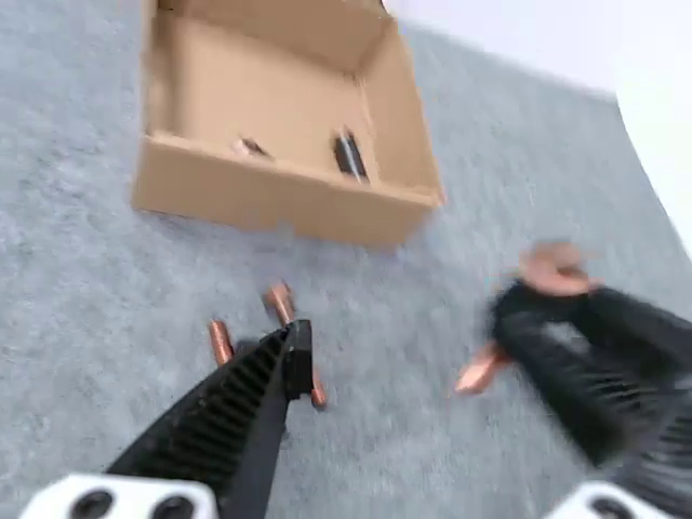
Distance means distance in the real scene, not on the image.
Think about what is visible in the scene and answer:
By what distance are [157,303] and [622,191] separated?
19.62 inches

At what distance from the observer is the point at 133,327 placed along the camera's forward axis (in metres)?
0.26

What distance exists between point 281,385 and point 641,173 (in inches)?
23.76

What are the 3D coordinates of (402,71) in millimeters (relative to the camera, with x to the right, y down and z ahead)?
(53, -140, 379)

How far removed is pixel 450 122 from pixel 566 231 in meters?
0.15

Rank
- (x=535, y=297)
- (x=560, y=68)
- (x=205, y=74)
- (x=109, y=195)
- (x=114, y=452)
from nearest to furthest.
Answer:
(x=535, y=297)
(x=114, y=452)
(x=109, y=195)
(x=205, y=74)
(x=560, y=68)

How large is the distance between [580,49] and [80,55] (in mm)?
638

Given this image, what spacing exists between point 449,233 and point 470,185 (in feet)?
0.22

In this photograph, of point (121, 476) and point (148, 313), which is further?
point (148, 313)

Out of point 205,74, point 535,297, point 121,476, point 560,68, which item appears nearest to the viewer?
point 121,476

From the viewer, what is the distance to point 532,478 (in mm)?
317

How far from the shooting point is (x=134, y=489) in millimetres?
75

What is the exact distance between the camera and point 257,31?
384mm

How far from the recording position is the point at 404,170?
351mm

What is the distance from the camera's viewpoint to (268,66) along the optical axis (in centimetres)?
40.2

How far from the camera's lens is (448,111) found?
48.4cm

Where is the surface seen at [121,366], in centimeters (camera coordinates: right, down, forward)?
(-10.9, 5.7, 25.2)

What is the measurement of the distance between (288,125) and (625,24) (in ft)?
1.78

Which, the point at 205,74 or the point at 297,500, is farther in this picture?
the point at 205,74

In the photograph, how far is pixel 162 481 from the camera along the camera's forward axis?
0.252 ft

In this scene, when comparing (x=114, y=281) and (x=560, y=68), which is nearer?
(x=114, y=281)

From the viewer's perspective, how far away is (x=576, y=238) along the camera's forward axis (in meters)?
0.47

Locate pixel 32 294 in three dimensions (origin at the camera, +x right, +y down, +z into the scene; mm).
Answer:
(-154, 21, 252)
